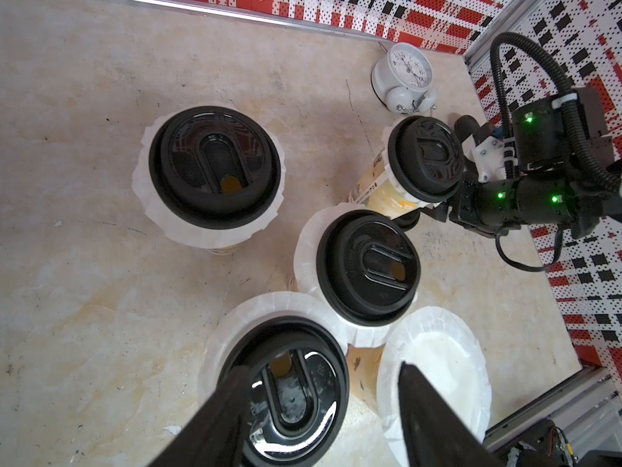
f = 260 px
For the jaws to point directly at the black lid at pixel [214, 162], the camera frame direction is up.
The remaining forward travel before the fingers are even with the black lid at pixel [214, 162] is 11.8cm.
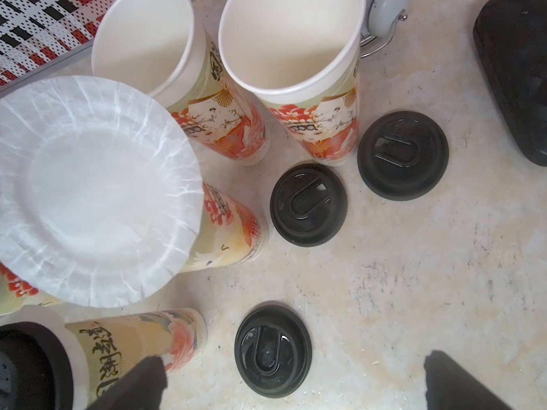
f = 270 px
For the jaws to point directly at the lid at pixel [403, 145], the camera frame direction is up.
The remaining forward travel before the fingers are even with the lid at pixel [403, 145] is 22.2cm.
